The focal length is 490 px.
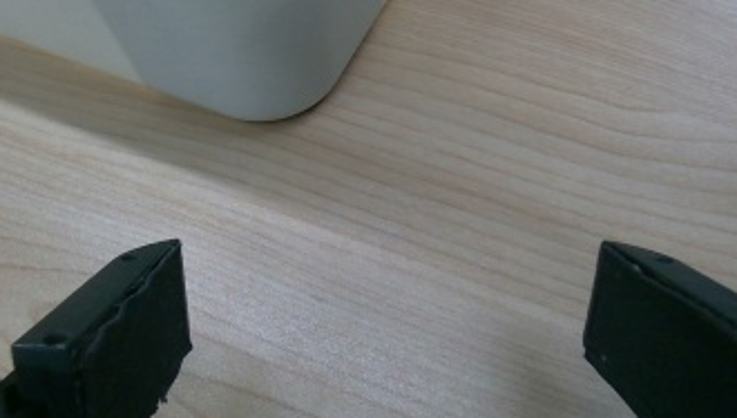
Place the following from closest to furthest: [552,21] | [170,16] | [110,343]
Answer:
[110,343]
[170,16]
[552,21]

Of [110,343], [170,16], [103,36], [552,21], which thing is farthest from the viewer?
[552,21]

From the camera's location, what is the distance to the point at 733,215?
0.448ft

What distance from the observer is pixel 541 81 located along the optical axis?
161 millimetres

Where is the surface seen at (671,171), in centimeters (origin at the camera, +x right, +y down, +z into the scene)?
(8.7, -1.1, 14.4)

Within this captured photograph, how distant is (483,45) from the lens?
0.557 ft

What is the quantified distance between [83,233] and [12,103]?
63 millimetres

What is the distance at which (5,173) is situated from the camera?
14.5 cm

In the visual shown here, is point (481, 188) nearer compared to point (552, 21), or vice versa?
point (481, 188)

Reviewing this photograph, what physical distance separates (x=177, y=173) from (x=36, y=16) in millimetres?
64

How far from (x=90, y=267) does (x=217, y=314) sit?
0.131 ft

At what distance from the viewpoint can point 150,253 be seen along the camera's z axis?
82mm

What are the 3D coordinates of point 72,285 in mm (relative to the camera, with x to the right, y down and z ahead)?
(-80, 21, 126)

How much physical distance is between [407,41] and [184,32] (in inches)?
3.14

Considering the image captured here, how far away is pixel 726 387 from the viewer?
0.210 ft

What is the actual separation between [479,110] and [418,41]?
36 mm

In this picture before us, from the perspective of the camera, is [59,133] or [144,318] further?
[59,133]

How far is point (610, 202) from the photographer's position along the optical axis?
5.47 inches

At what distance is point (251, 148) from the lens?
0.149 metres

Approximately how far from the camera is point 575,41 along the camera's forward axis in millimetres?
170

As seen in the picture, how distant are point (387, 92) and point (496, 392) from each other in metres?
0.096

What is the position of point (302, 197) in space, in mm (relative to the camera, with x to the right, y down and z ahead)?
(-19, -3, 140)
